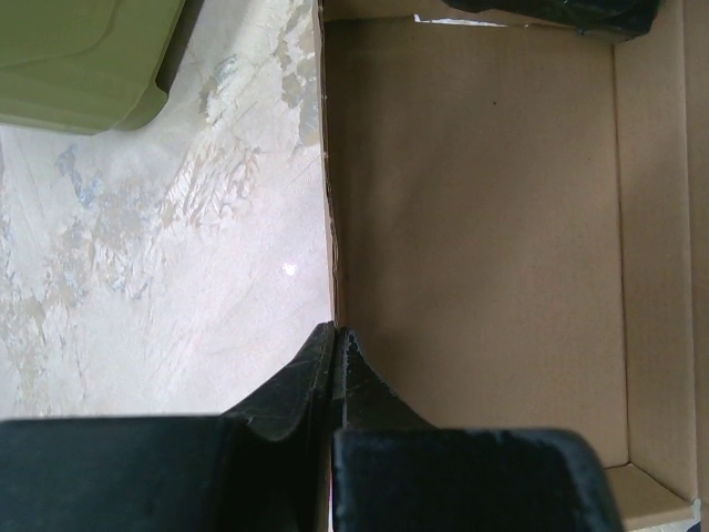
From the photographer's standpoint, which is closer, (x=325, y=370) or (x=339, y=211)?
(x=325, y=370)

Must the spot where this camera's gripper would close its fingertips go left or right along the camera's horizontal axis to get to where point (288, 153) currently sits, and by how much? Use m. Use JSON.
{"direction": "left", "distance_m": 0.036}

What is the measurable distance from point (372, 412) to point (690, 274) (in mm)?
141

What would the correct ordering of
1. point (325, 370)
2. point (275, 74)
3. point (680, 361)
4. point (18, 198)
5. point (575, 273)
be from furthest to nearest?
point (18, 198)
point (275, 74)
point (575, 273)
point (680, 361)
point (325, 370)

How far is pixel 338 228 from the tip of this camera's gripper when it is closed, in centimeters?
5.1

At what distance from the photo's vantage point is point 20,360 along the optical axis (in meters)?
0.402

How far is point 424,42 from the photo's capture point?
0.173 m

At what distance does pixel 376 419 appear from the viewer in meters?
0.077

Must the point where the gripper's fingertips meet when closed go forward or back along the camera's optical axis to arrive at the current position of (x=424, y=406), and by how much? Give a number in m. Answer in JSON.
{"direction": "forward", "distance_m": 0.038}

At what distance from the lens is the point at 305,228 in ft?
0.848

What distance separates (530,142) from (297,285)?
0.499 feet

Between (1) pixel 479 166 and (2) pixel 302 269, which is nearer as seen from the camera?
(1) pixel 479 166

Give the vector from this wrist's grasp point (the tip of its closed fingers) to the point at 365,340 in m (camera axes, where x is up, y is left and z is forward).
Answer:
(-0.006, -0.010, 0.036)

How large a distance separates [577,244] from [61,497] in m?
0.190

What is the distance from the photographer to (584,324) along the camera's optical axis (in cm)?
18.3

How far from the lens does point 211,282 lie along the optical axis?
0.293m

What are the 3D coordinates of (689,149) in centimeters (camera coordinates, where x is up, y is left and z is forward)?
(4.2, -11.6, 15.0)

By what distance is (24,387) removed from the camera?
15.80 inches

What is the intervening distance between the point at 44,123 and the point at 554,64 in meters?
0.278

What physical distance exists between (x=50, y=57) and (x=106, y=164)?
0.123m

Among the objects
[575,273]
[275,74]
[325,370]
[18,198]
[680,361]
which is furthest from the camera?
[18,198]

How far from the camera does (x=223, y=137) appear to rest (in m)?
0.280

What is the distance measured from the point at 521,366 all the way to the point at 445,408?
3.7 cm

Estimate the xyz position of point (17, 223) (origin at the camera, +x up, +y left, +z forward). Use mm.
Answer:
(42, 312, 387)

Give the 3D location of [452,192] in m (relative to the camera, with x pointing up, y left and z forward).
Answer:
(0.032, -0.037, 0.177)

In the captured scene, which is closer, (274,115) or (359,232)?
(359,232)

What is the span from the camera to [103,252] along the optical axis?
0.339m
